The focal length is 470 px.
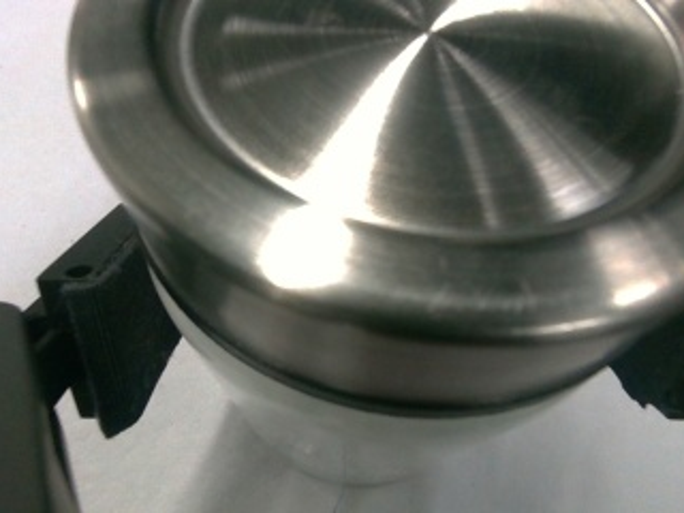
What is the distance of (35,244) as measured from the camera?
15.5 centimetres

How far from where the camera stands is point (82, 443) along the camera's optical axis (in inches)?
4.90

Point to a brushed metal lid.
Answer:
(428, 137)

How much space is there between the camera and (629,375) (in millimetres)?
86

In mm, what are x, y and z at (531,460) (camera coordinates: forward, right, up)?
(126, 52, -56)

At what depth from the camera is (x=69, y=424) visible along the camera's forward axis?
0.127m

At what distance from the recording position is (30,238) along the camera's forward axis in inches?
6.14

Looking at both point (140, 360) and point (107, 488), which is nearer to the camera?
point (140, 360)

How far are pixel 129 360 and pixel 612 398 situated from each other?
13.2 centimetres

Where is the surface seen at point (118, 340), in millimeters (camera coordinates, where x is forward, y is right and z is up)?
(78, -37, -14)

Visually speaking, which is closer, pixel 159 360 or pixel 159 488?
pixel 159 360

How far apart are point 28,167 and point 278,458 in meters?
0.139

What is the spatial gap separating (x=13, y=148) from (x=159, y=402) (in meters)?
0.118

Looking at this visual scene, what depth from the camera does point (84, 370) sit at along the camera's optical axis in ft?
0.248

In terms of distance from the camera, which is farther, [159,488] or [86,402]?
[159,488]

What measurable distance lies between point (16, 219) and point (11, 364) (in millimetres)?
124

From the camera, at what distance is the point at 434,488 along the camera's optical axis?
0.122 m

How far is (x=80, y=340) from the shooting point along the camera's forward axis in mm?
73
